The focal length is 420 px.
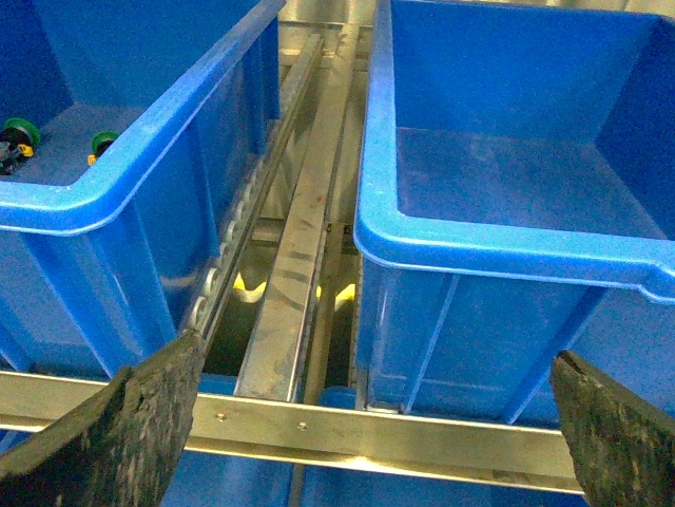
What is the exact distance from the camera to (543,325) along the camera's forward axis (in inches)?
8.01

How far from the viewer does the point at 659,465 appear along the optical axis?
0.228 ft

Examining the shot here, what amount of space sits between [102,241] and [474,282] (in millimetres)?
171

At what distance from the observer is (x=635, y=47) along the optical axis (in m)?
0.52

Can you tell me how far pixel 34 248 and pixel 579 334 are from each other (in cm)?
25.7

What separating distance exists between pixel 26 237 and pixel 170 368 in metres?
0.15

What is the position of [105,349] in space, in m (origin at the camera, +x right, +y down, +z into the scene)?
(-0.139, 0.055, 0.252)

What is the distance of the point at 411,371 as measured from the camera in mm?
253

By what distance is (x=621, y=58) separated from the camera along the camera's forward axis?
529 millimetres

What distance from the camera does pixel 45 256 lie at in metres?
0.20

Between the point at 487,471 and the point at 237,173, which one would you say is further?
the point at 237,173

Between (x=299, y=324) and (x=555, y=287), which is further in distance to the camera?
(x=299, y=324)

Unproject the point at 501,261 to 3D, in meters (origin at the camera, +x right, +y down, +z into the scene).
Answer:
(0.065, 0.001, 0.166)

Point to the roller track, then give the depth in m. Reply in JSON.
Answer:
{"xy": [301, 243], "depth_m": 0.395}

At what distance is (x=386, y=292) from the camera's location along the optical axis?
0.20 meters

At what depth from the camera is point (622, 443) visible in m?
0.08

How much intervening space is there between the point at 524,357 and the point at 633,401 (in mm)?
160

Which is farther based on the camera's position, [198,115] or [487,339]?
[198,115]

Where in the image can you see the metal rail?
[316,428]
